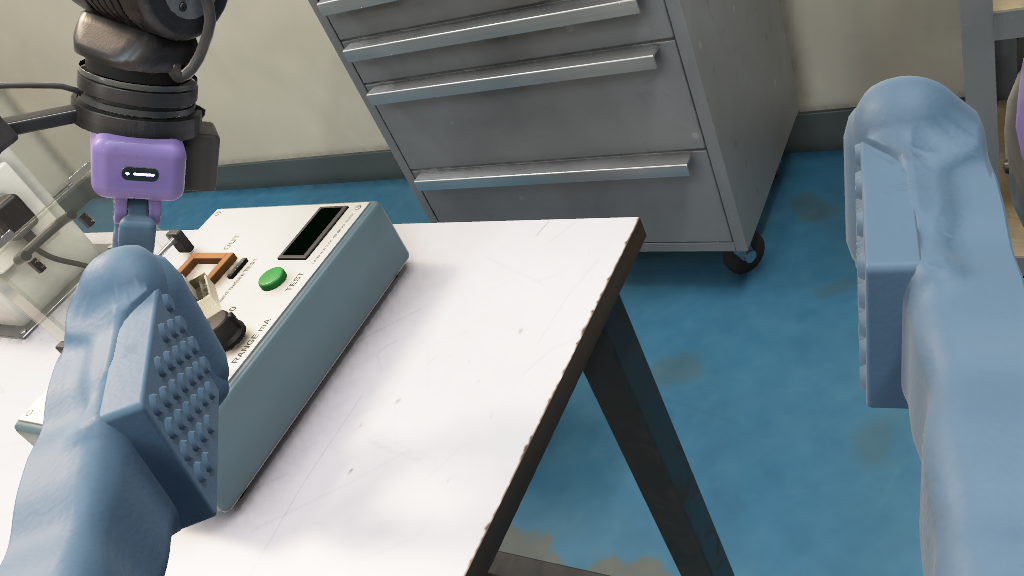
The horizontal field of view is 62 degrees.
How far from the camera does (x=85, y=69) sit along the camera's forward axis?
19.01 inches

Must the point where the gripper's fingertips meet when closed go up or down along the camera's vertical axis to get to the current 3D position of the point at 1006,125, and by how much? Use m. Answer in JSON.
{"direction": "up", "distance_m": 0.079}

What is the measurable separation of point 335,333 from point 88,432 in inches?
21.92

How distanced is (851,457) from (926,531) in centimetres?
134.3

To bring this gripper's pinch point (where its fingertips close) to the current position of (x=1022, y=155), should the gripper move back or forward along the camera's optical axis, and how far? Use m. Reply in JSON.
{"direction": "forward", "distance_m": 0.297}

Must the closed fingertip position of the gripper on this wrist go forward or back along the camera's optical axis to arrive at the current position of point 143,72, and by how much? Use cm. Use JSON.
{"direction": "forward", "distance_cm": 33.1}

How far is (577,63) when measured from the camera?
1378 mm

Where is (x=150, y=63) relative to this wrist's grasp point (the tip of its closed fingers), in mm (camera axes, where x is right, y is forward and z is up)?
(-193, 325, 113)

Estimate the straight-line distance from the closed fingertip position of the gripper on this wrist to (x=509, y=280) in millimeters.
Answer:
527

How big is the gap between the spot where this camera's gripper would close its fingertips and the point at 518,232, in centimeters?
57.2

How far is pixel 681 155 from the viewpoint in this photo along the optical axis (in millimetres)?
1448

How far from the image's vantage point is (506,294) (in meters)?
0.651

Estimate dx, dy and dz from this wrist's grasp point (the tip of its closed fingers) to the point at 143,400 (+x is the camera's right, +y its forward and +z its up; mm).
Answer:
(-45, -30, -21)

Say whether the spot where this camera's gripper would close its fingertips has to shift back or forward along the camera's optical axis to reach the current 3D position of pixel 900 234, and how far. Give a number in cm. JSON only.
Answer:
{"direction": "back", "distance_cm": 4.0}

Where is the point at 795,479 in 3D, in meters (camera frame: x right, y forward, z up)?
(0.434, 1.316, -0.293)

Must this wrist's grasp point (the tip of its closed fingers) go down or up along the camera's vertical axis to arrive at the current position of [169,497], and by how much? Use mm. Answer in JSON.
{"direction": "down", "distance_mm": 35}

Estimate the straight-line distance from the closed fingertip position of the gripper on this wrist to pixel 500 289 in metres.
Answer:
0.523

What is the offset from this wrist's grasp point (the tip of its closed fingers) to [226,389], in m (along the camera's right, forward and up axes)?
(-0.047, 0.007, -0.024)

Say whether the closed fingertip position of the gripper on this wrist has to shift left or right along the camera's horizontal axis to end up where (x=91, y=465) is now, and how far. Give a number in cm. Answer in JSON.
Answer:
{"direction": "left", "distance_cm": 4.8}

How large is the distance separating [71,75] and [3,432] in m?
2.484
